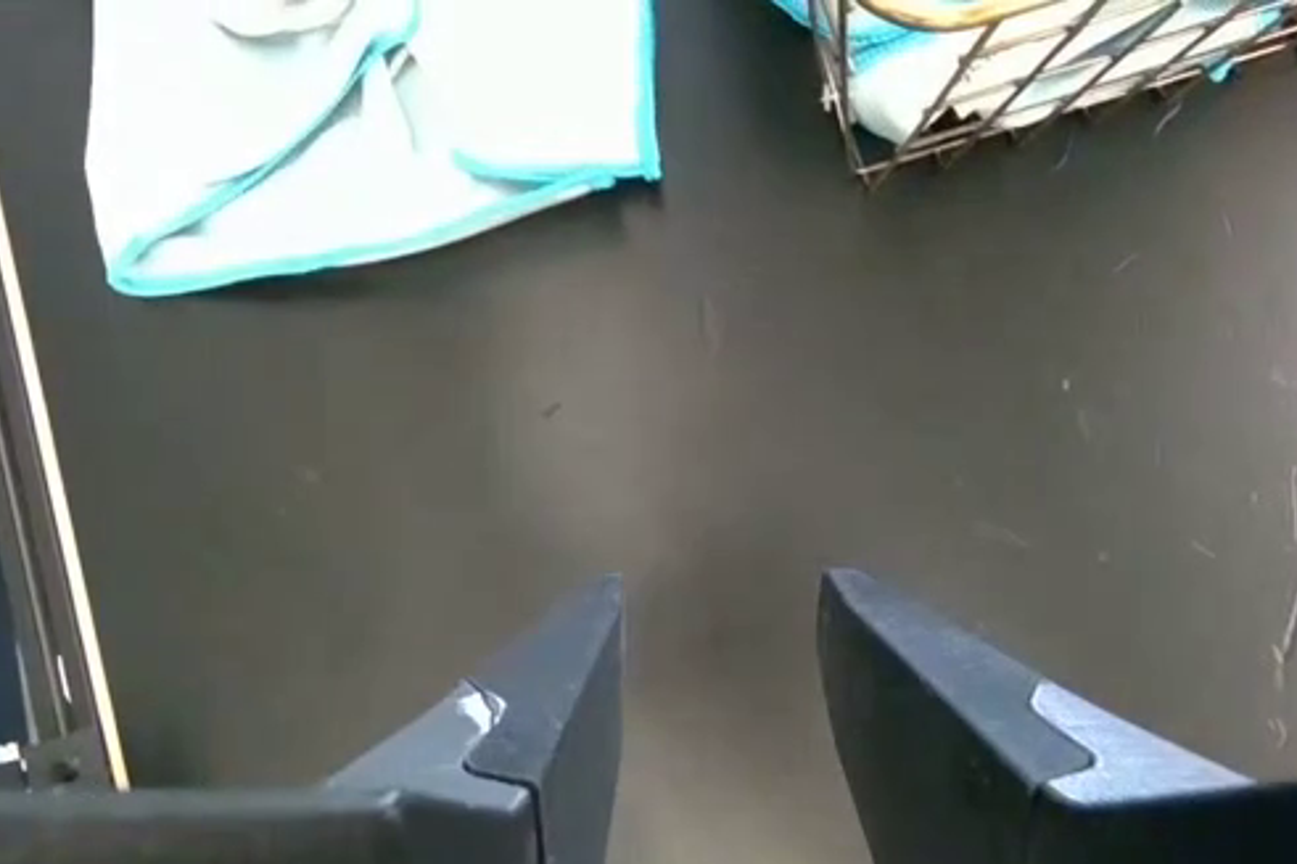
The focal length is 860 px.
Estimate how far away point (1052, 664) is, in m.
0.265
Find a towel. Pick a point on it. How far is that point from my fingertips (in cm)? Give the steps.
Where the fingertips would meet: at (746, 624), depth ≈ 10.9 cm
Towel: at (328, 133), depth ≈ 28.2 cm
Ahead = object depth - fingertip depth = 28.2 - 10.9 = 17.3 cm
Right of the fingertips ≈ -12.1 cm
Down from the fingertips ≈ -13.2 cm
Total distance = √(ahead² + right² + down²) = √(17.3² + (-12.1)² + (-13.2)²) = 24.9 cm
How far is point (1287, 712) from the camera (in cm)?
25.9
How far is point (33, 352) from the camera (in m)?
0.293
